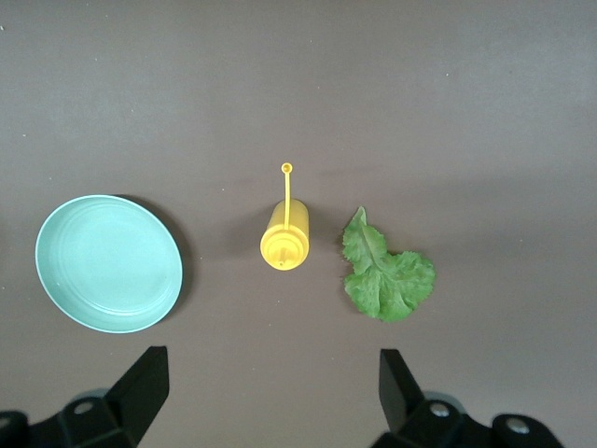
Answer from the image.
### To stop the green lettuce leaf @ (388, 285) from being pushed sideways into the yellow squeeze bottle @ (284, 242), which side of the green lettuce leaf @ (388, 285) should a stopper go on, left or right, as the camera sees it?
left

### If a depth image from this camera shows near things brighter, would the green lettuce leaf @ (388, 285) appear brighter than the yellow squeeze bottle @ (284, 242)?
no

### Suppose the robot wants the mint-green plate @ (108, 261) dead centre in its view. Should it rotate the camera left or right?
left

### Coming at the green lettuce leaf @ (388, 285) from the side opposite the yellow squeeze bottle @ (284, 242): is that the right or left in the camera image?
right

